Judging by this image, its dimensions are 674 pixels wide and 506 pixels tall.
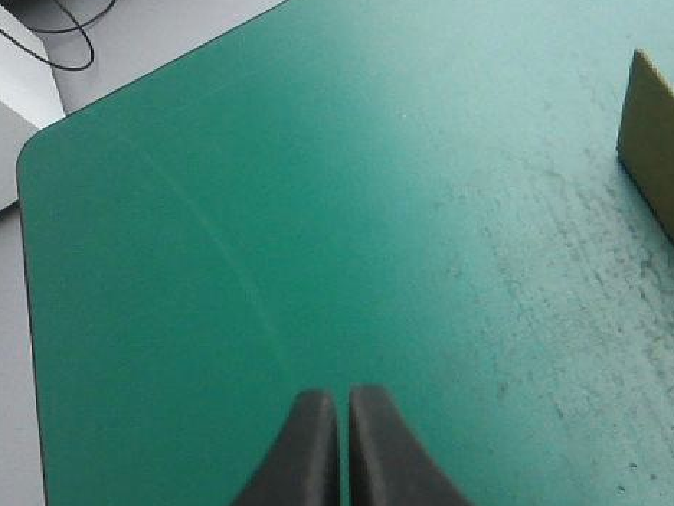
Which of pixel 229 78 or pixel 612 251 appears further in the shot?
pixel 229 78

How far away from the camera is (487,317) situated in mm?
439

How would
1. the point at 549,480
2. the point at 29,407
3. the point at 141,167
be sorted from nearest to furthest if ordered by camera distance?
1. the point at 549,480
2. the point at 141,167
3. the point at 29,407

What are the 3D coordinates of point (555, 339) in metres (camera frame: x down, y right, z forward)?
(0.051, 0.128, 0.420)

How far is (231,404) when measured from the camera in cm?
47.6

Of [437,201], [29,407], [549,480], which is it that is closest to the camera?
[549,480]

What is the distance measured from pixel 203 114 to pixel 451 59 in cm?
20.2

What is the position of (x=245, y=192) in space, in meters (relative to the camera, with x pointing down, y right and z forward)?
(-0.046, -0.069, 0.535)

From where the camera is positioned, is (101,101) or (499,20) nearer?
(499,20)

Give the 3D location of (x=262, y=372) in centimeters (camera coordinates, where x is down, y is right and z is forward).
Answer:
(8.0, -5.0, 47.6)

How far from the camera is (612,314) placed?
414 mm

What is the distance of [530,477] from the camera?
39.8 cm

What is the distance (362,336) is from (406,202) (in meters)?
0.097

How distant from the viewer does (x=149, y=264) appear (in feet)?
1.774

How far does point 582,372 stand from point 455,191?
0.466 ft

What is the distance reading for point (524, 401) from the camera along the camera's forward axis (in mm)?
414

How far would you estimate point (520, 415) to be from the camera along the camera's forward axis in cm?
41.2

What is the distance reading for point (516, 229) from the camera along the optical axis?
0.452m

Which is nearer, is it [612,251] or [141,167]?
[612,251]

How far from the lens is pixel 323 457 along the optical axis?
93 millimetres

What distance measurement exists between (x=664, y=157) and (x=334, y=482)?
34.2 cm

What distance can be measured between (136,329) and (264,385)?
116 millimetres

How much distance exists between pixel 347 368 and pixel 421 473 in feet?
1.224
